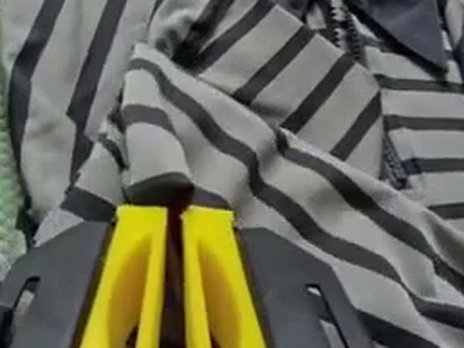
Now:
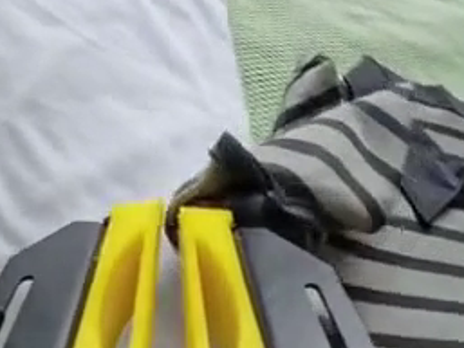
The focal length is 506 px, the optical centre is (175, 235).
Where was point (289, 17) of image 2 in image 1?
out of view
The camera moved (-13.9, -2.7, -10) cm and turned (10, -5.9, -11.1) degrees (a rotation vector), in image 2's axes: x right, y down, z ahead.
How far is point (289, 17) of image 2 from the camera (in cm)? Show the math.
In image 1: out of view, so can't triangulate
Depth by eye ≈ 55.0 cm
